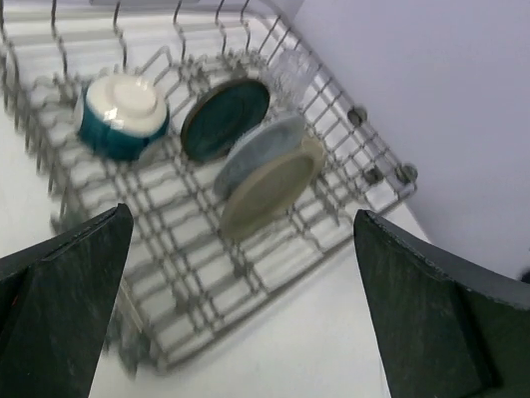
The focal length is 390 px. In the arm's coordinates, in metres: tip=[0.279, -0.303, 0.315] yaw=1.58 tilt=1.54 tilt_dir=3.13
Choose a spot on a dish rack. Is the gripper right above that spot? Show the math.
Dish rack: at (193, 284)
Spot straight below the gripper: (94, 360)
Error right in the picture: about 0.086 m
Error up in the picture: about 0.090 m
Picture right, in the arm's axes = (cos(yaw), sin(yaw)) = (cos(1.58), sin(1.58)) = (-0.009, 1.000)
Picture up, in the arm's axes = (-sin(yaw), cos(yaw)) = (-1.000, -0.009)
Move = error right * picture right + error up * picture up = 0.086 * (-0.009, 1.000) + 0.090 * (-1.000, -0.009) = (-0.091, 0.085) m
Goal = tip + move = (0.279, -0.303) + (-0.091, 0.085) = (0.188, -0.218) m
Length of the move = sqrt((-0.091)^2 + 0.085^2) = 0.125 m
Lined up (within 0.02 m)? 0.125 >= 0.02, so no
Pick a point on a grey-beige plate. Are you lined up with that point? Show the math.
Grey-beige plate: at (268, 192)
Spot straight below the gripper: (94, 360)
Error right in the picture: about 0.145 m
Error up in the picture: about 0.193 m
Picture right, in the arm's axes = (cos(yaw), sin(yaw)) = (cos(1.58), sin(1.58)) = (-0.009, 1.000)
Picture up, in the arm's axes = (-sin(yaw), cos(yaw)) = (-1.000, -0.009)
Move = error right * picture right + error up * picture up = 0.145 * (-0.009, 1.000) + 0.193 * (-1.000, -0.009) = (-0.194, 0.143) m
Goal = tip + move = (0.279, -0.303) + (-0.194, 0.143) = (0.085, -0.160) m
Length of the move = sqrt((-0.194)^2 + 0.143^2) = 0.241 m
Lined up (within 0.02 m)? 0.241 >= 0.02, so no
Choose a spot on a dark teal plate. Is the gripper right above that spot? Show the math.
Dark teal plate: at (235, 106)
Spot straight below the gripper: (94, 360)
Error right in the picture: about 0.085 m
Error up in the picture: about 0.297 m
Picture right, in the arm's axes = (cos(yaw), sin(yaw)) = (cos(1.58), sin(1.58)) = (-0.009, 1.000)
Picture up, in the arm's axes = (-sin(yaw), cos(yaw)) = (-1.000, -0.009)
Move = error right * picture right + error up * picture up = 0.085 * (-0.009, 1.000) + 0.297 * (-1.000, -0.009) = (-0.298, 0.082) m
Goal = tip + move = (0.279, -0.303) + (-0.298, 0.082) = (-0.019, -0.221) m
Length of the move = sqrt((-0.298)^2 + 0.082^2) = 0.309 m
Lined up (within 0.02 m)? 0.309 >= 0.02, so no
